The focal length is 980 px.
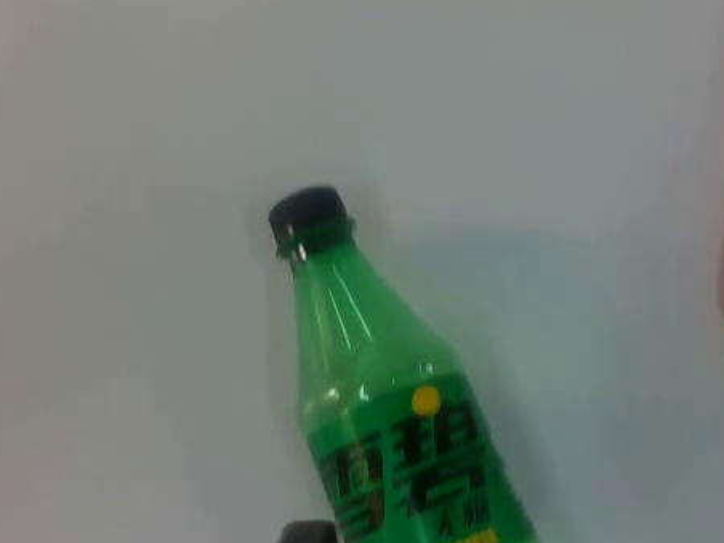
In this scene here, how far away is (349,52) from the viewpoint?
0.427 metres

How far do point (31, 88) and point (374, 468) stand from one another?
8.70 inches

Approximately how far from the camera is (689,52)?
43.3 cm

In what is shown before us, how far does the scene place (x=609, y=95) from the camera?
425 mm

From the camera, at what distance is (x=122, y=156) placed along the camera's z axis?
408 millimetres

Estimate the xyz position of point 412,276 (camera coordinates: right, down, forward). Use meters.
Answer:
(0.020, 0.002, 0.396)

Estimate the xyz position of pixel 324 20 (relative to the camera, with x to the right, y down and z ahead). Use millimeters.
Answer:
(-16, -108, 431)

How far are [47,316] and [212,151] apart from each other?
0.308ft

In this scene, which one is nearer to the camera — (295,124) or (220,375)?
(220,375)

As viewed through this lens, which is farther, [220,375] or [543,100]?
[543,100]

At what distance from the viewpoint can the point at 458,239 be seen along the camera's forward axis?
0.401 meters

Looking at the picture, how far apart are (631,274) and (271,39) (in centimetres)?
18.1

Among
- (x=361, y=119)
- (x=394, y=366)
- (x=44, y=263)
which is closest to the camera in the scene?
(x=394, y=366)

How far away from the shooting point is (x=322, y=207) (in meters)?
0.372

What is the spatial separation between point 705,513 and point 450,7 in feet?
0.772

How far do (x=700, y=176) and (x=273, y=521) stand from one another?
225 mm

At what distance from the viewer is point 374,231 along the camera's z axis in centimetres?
40.1

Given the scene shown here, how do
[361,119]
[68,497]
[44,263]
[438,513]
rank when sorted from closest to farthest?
[438,513], [68,497], [44,263], [361,119]

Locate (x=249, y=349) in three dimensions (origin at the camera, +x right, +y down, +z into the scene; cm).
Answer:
(-4.4, 3.1, 38.4)

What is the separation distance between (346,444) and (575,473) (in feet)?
0.331

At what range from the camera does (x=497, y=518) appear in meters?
0.316

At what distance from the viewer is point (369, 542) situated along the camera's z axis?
0.318m

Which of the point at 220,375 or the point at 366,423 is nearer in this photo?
the point at 366,423
